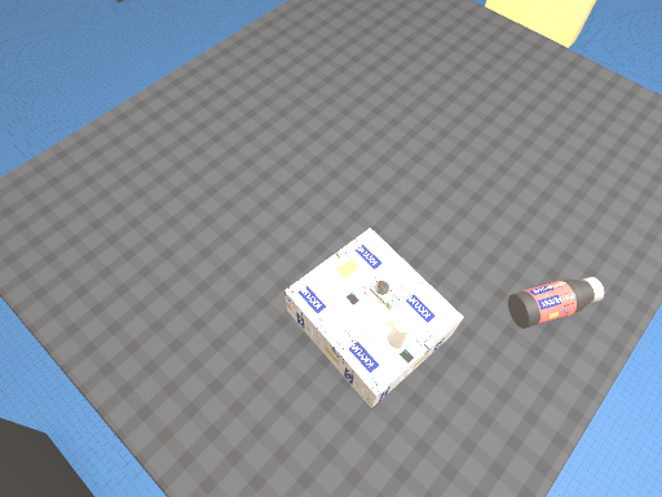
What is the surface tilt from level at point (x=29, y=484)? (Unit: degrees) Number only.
90
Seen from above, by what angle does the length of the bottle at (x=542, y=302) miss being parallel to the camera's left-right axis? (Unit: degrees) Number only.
17
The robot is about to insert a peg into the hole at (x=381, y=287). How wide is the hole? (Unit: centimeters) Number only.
1.8
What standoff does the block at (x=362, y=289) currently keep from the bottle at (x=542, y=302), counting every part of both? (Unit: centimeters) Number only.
8.2
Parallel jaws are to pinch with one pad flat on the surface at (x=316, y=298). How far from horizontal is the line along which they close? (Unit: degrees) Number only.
90
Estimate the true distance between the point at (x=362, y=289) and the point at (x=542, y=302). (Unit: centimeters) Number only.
21.1
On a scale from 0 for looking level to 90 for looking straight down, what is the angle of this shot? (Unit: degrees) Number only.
60
